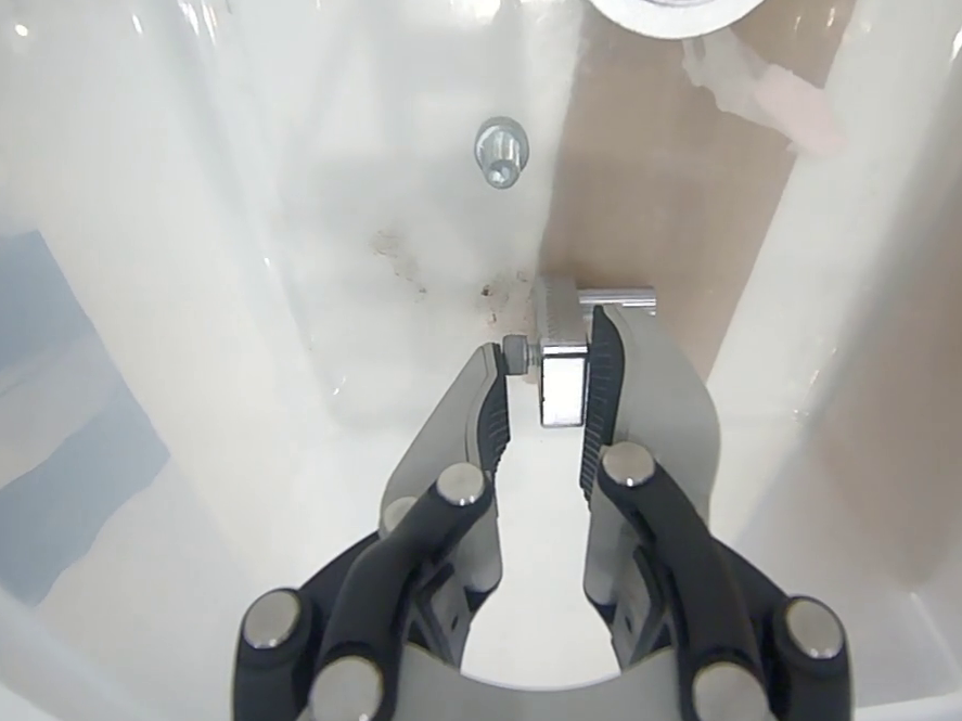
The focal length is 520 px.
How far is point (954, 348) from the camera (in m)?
0.14
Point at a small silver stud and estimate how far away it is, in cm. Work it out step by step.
Location: (500, 150)
Edge pixels: (487, 120), (517, 180)
Size in the image = √((517 - 487)² + (180 - 120)²) = 67 px
True size ≈ 1.6 cm
Depth = focal length · true size / size in the image = 520 · 1.6 / 67 = 12.4 cm
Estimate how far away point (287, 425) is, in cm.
17.2
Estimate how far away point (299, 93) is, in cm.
11.3
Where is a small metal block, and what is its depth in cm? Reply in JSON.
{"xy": [563, 390], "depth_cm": 12.5}
